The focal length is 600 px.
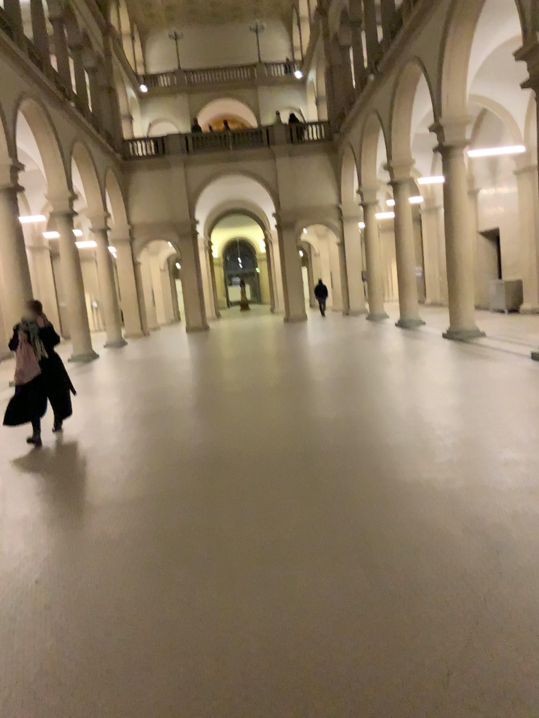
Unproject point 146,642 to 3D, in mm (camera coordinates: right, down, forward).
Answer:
(-568, 1355, 2773)

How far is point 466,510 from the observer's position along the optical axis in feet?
12.9

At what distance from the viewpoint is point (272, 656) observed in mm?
2574

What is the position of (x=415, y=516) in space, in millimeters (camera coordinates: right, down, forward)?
(964, 1081, 3906)

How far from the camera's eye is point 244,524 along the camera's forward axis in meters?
4.04

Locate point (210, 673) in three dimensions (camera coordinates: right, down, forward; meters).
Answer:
(-0.24, 1.35, 2.50)

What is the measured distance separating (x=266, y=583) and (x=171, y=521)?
3.98 feet

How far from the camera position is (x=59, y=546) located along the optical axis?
3967 millimetres

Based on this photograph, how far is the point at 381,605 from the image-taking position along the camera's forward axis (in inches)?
114

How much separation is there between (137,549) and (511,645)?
2.26 metres

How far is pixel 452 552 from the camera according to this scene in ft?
11.1

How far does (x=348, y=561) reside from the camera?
11.1 feet

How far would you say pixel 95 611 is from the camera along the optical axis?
309 centimetres

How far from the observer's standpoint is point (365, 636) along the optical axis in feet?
8.72
